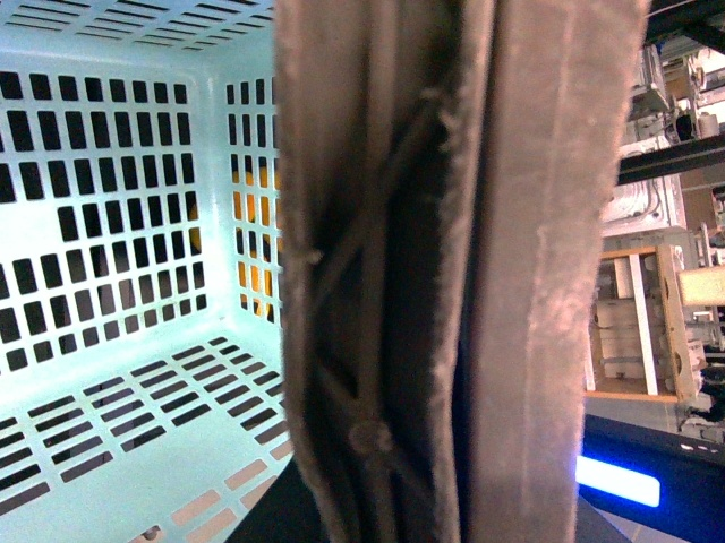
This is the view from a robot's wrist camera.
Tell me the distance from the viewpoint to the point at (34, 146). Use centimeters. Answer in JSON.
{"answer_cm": 25.2}
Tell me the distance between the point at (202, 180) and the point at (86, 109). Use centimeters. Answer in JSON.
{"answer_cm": 8.3}
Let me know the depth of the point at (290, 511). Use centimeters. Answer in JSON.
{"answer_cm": 7.6}
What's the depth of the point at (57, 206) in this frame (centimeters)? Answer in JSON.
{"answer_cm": 26.8}
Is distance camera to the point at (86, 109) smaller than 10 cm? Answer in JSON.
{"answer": false}
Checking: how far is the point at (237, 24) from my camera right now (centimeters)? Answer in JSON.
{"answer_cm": 23.6}
